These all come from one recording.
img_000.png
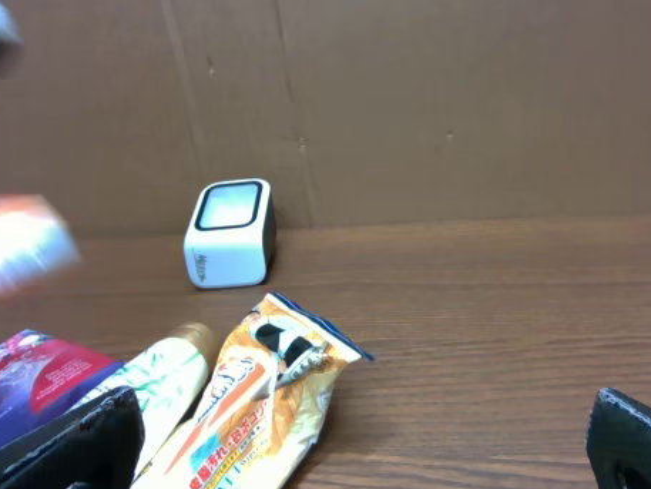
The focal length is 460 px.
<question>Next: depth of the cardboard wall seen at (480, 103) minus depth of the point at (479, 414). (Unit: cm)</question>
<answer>22.7 centimetres.</answer>
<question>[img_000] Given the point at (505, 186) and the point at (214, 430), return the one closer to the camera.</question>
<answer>The point at (214, 430).</answer>
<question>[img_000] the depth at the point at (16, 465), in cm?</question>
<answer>6.6 centimetres.</answer>
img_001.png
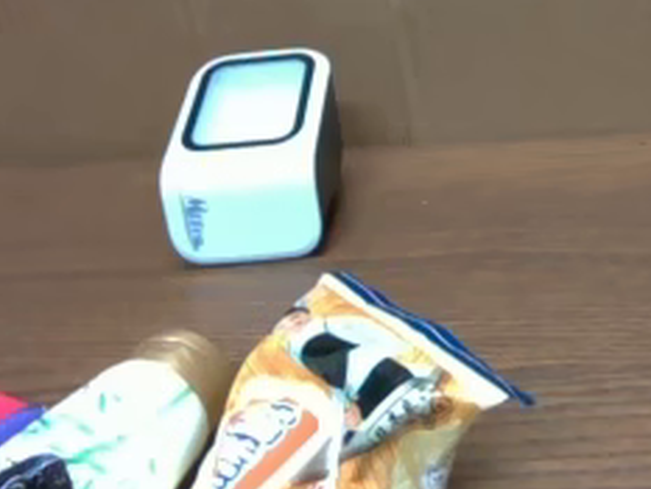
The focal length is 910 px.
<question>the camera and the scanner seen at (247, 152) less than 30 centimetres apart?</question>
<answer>No.</answer>
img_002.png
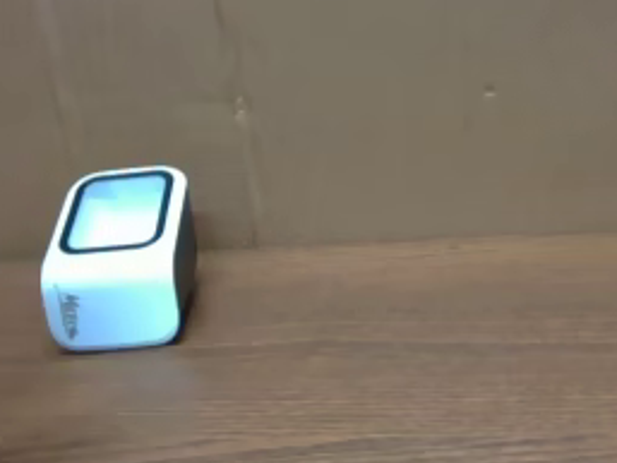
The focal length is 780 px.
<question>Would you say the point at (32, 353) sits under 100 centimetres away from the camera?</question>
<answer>Yes.</answer>
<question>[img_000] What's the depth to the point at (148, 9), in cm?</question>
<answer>58.2 centimetres.</answer>
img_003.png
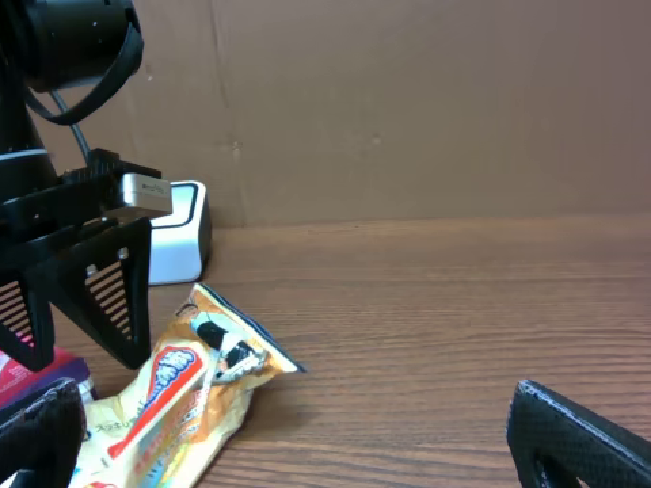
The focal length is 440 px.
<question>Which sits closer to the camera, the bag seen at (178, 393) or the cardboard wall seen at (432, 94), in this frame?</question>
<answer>The bag.</answer>
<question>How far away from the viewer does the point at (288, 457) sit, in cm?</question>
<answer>29.5 centimetres.</answer>
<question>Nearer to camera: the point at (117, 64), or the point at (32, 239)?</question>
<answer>The point at (32, 239).</answer>
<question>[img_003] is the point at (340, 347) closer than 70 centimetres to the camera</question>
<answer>Yes.</answer>
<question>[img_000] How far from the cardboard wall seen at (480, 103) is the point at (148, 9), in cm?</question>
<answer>42.3 centimetres.</answer>
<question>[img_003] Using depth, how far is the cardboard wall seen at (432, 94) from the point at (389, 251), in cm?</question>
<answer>20.4 centimetres.</answer>
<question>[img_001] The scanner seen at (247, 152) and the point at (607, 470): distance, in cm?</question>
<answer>27.9 centimetres.</answer>
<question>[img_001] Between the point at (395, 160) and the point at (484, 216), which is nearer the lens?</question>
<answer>The point at (484, 216).</answer>
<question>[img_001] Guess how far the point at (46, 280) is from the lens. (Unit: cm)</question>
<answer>58.4 centimetres.</answer>
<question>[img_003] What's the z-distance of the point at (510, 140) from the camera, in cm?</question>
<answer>57.7 centimetres.</answer>
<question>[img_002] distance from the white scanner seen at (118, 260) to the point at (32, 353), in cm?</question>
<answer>9.7 centimetres.</answer>
